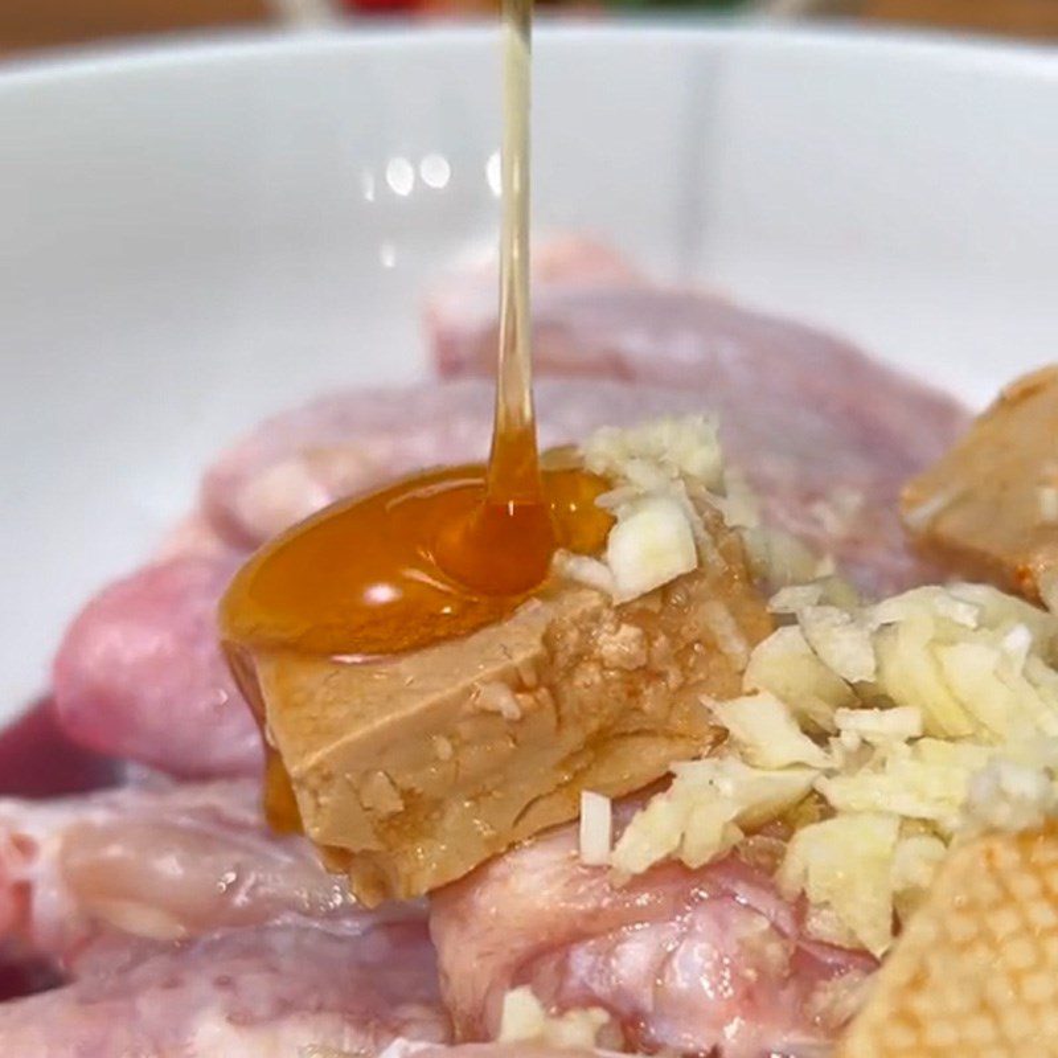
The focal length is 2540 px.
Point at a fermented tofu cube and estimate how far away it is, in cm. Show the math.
Location: (500, 724)
Endpoints: (298, 799), (770, 624)
Size in pixels = √((770 - 298)² + (799 - 624)²) = 503 px
Actual size ≈ 3.3 cm
Distance = focal length · actual size / size in pixels = 2540 · 3.3 / 503 = 16.7 cm
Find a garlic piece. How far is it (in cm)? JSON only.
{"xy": [650, 546], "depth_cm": 16.5}
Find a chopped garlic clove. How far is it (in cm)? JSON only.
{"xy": [847, 873], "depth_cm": 16.0}
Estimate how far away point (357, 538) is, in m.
0.168
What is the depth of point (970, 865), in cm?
15.6
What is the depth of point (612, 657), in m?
0.164
